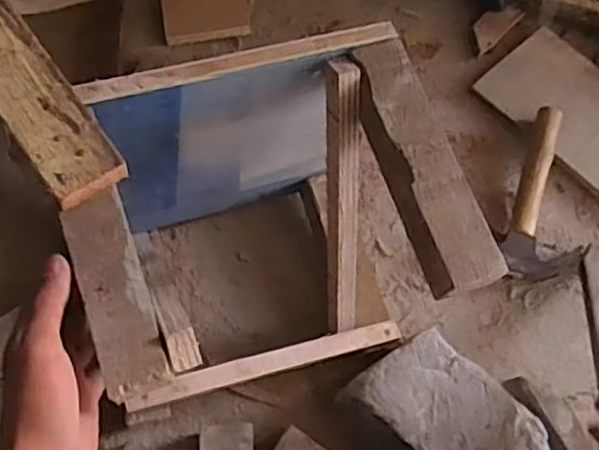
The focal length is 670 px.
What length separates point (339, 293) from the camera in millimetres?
643

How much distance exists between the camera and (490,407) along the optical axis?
0.634 meters

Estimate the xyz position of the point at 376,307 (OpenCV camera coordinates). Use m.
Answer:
(0.080, 0.086, 0.698)

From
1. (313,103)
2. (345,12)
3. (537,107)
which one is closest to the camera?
(313,103)

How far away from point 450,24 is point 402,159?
49.4cm

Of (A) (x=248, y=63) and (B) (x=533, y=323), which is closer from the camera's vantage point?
(A) (x=248, y=63)

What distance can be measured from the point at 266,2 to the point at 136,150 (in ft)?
1.482

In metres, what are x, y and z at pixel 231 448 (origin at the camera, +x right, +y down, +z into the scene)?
(-0.065, 0.214, 0.644)

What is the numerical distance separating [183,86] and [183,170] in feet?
0.501

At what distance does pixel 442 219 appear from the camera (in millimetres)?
459

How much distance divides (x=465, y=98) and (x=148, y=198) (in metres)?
0.435

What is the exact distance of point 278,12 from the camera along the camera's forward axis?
913 mm

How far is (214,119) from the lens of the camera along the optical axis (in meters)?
0.553

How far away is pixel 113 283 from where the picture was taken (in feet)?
1.392

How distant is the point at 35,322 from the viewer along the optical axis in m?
0.386

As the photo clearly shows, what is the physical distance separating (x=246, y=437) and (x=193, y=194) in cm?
24.5

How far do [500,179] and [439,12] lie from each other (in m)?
0.262

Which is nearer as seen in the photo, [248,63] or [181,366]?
[181,366]

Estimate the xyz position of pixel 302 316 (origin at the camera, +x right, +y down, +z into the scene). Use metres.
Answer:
(0.003, 0.099, 0.731)

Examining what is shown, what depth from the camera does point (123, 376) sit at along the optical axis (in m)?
0.406

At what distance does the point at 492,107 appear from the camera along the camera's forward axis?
0.842m

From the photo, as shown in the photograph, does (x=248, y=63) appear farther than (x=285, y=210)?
No

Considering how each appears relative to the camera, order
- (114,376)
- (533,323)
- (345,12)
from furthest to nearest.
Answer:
1. (345,12)
2. (533,323)
3. (114,376)
